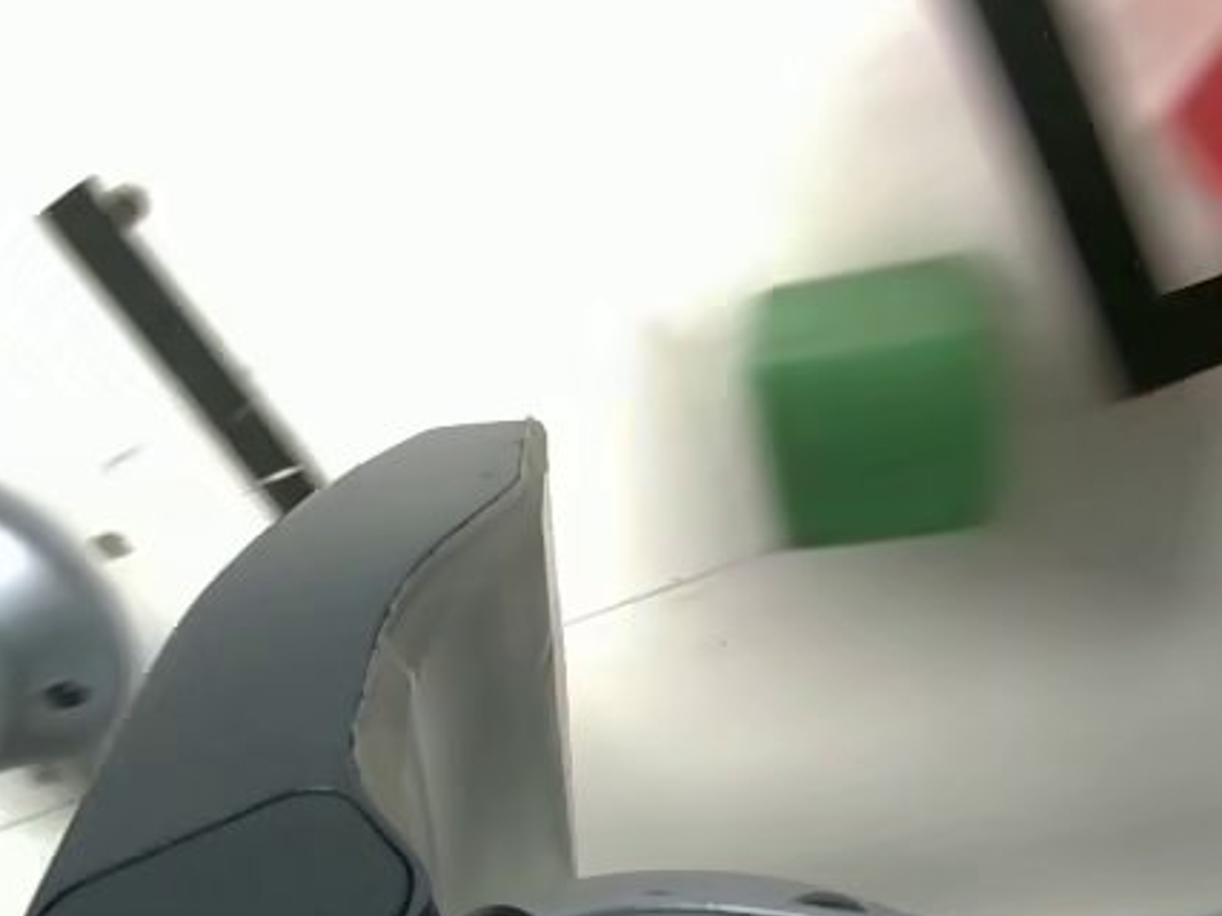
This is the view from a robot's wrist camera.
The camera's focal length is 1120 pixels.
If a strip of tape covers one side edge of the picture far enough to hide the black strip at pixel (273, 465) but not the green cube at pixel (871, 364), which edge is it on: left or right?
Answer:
left
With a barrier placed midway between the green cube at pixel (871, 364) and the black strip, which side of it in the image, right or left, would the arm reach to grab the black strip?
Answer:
left
